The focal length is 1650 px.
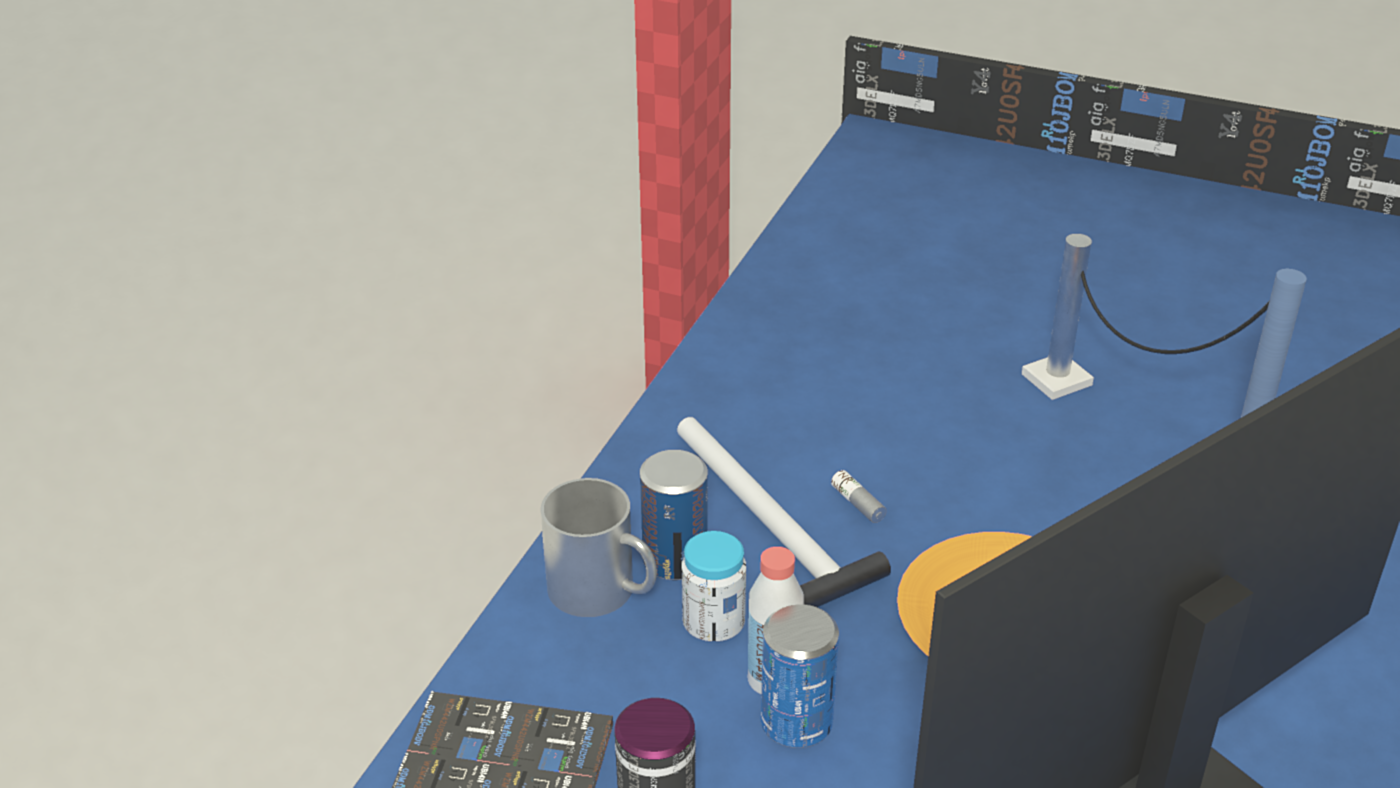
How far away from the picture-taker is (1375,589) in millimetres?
1473

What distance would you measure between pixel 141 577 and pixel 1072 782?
6.617ft

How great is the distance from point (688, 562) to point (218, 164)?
2828 mm

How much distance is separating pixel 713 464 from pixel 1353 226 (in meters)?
0.999

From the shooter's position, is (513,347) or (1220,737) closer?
(1220,737)

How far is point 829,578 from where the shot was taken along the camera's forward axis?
1.619m

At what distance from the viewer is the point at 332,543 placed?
292.1 cm

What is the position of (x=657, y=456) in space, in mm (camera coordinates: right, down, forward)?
(-42, 61, 1620)

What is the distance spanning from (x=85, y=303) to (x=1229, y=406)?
8.344 feet

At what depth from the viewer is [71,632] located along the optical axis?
274.7cm

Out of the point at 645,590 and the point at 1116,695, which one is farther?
the point at 645,590

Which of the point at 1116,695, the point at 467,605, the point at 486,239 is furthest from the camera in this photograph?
the point at 486,239

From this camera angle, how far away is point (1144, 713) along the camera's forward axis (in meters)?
1.294

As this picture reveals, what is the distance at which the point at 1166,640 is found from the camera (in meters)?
1.251

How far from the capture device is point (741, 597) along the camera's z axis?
1565 millimetres

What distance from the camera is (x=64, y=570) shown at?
2.868 meters

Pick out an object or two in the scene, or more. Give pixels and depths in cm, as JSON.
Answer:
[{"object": "hammer", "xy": [785, 526], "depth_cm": 168.4}, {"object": "jar", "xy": [713, 586], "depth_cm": 153.7}]

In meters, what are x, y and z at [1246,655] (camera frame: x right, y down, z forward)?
(0.453, 0.217, 1.364)
